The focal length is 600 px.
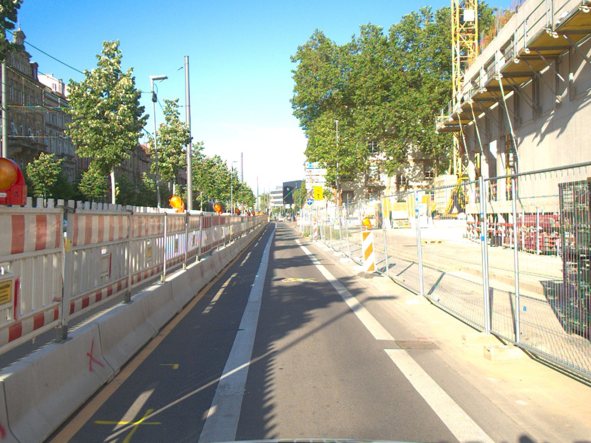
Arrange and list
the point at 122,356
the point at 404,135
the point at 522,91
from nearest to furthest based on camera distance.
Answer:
the point at 122,356 < the point at 522,91 < the point at 404,135

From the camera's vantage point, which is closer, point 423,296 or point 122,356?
point 122,356

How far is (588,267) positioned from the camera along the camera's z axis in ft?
24.5

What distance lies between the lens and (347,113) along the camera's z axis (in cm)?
6833

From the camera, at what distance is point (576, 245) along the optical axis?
301 inches

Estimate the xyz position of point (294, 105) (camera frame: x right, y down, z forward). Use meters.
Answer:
(-0.14, -13.01, 70.23)

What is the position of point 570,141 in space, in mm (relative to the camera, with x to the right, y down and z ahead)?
(10960, -3048, 23797)

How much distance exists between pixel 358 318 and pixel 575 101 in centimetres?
1801

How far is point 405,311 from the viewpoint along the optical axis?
10.1 m

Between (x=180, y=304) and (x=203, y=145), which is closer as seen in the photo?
(x=180, y=304)

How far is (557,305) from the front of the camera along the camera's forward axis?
9784mm

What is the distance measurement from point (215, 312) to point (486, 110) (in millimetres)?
31073

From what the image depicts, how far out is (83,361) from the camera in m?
5.09

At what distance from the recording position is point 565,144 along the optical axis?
24335 mm

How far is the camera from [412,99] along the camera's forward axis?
6267 cm

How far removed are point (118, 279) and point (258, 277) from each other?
9246 millimetres

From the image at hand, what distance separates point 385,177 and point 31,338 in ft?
243

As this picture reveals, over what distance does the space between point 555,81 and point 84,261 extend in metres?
24.4

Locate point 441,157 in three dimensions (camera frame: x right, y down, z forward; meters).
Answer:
(18.83, -7.86, 76.82)

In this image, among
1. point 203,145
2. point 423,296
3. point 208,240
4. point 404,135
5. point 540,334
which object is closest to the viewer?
point 540,334

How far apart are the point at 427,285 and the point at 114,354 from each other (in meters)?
8.89

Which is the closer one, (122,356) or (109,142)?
(122,356)

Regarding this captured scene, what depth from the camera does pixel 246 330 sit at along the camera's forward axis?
8.20m
